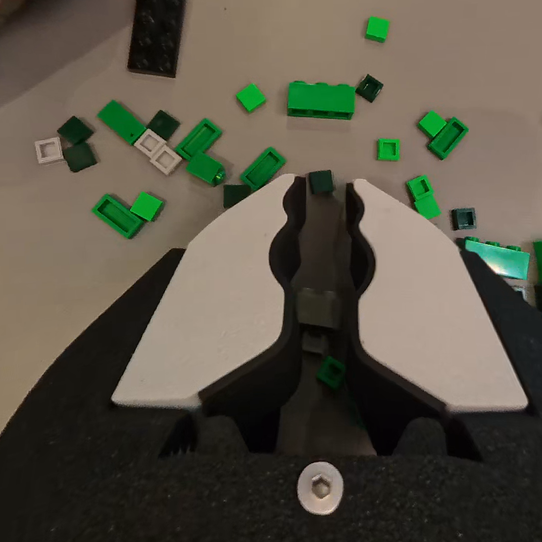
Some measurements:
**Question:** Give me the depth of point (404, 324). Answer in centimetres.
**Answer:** Maybe 7.5 cm.

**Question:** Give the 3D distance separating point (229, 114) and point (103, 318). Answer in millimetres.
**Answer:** About 91 mm, straight-line.

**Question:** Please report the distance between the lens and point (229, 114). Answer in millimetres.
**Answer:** I'd estimate 143 mm.

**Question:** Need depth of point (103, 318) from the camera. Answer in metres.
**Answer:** Roughly 0.084 m from the viewpoint.

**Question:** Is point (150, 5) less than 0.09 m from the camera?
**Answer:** no

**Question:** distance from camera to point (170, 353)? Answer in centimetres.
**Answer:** Looks like 7.6 cm.

